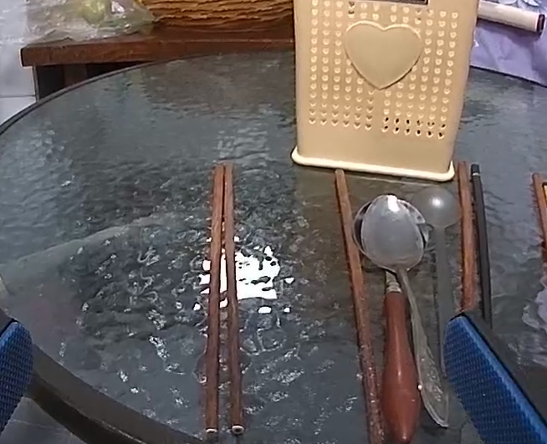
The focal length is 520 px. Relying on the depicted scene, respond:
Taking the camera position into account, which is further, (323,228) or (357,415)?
(323,228)

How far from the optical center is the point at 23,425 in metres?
0.92

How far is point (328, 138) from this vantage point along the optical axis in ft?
1.33

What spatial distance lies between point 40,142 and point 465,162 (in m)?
0.39

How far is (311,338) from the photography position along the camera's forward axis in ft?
0.81

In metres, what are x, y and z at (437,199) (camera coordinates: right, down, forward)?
(0.113, -0.014, 0.342)

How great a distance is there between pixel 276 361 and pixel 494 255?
16.6 centimetres

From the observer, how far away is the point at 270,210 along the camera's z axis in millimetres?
355

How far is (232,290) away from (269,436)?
9.9 centimetres

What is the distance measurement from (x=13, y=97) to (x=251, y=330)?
95.5cm

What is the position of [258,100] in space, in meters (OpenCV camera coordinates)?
(-0.016, -0.138, 0.576)

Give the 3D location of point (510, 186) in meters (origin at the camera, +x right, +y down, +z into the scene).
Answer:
(0.197, -0.025, 0.394)

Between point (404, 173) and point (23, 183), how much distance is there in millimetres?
307

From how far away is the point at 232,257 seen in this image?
305 mm

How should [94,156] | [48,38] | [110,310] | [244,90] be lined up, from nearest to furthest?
[110,310]
[94,156]
[244,90]
[48,38]

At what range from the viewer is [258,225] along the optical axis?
0.34 metres

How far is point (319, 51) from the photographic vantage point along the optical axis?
1.207 feet

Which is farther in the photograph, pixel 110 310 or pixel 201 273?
pixel 201 273

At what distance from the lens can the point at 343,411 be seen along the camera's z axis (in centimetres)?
20.7

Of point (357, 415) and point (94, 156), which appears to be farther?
point (94, 156)

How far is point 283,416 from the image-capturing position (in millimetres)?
205

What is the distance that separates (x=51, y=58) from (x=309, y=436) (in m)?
0.91

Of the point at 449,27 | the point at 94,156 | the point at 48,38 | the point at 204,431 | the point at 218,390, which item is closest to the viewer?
the point at 204,431
